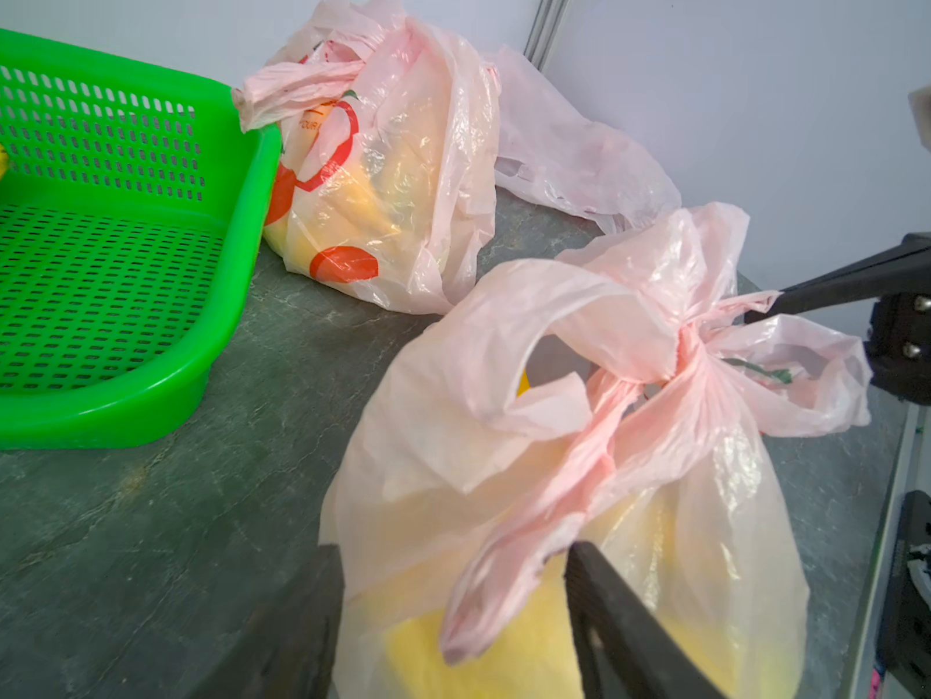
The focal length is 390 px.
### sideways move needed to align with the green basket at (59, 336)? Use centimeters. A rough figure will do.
For the green basket at (59, 336): 25 cm left.

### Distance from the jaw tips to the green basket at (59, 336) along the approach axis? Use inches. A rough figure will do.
About 6 in along the axis.

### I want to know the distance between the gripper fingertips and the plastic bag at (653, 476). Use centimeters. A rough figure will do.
I estimate 7 cm.

